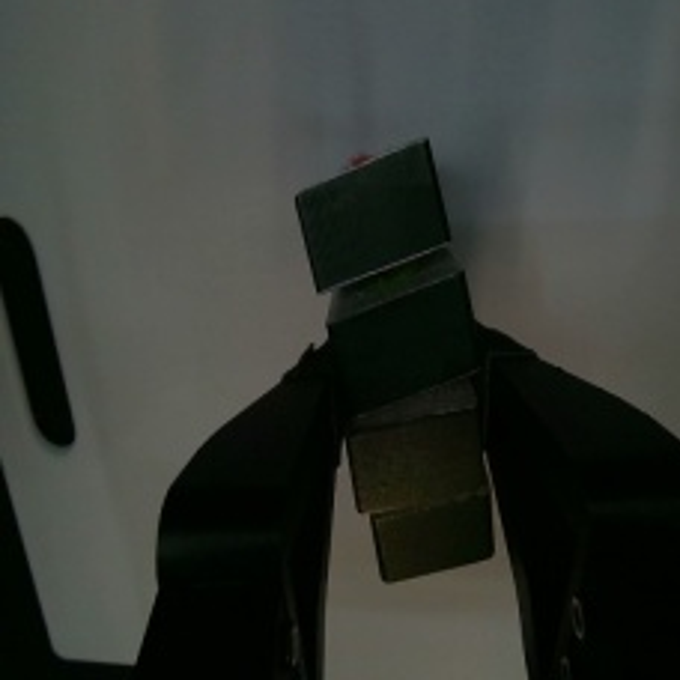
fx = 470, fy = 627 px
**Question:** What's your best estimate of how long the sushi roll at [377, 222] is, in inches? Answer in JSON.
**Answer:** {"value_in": 1.4}

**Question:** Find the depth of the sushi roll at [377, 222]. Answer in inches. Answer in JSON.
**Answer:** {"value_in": 4.5}

